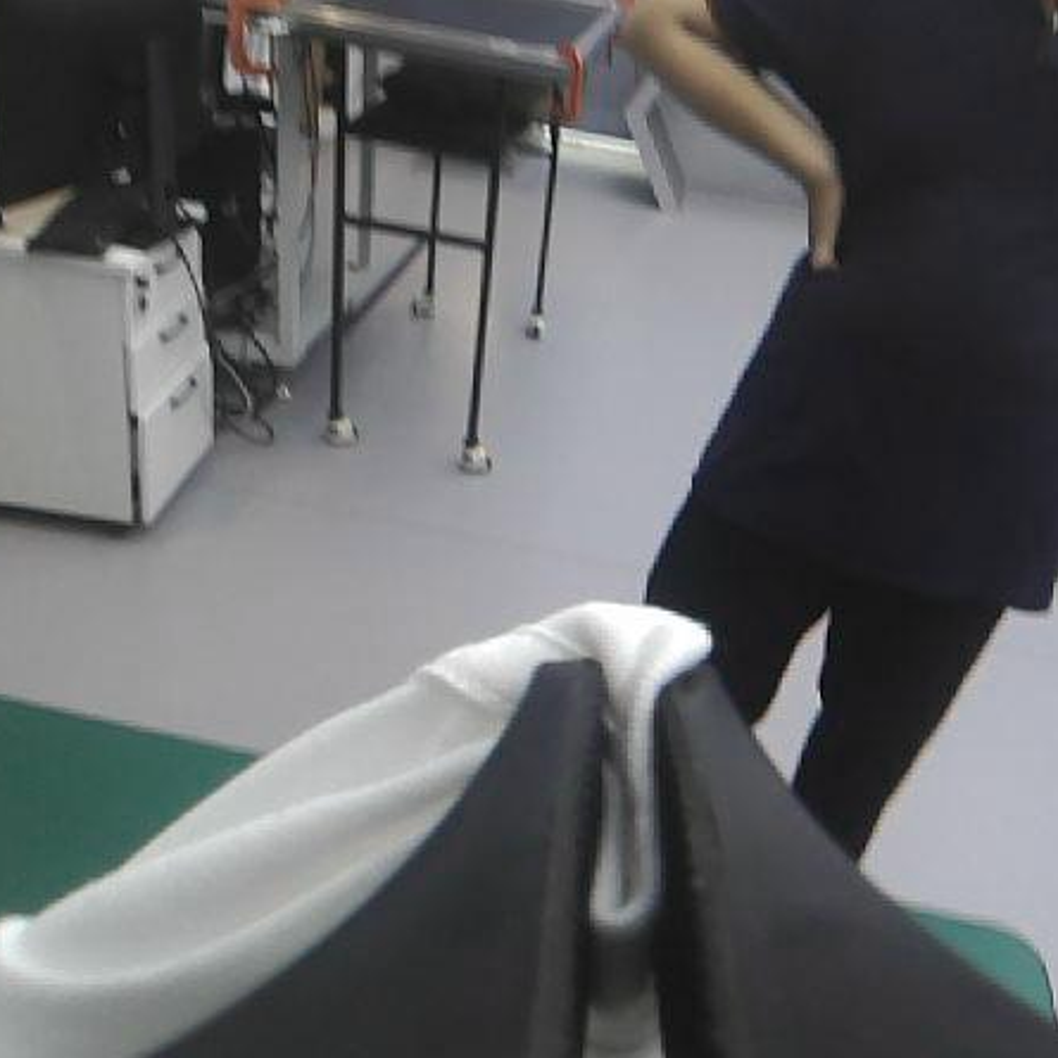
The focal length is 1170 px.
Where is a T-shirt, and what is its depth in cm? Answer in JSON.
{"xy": [914, 431], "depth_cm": 120.5}
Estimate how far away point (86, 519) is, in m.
2.545
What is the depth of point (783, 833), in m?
0.086
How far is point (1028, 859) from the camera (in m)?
2.019
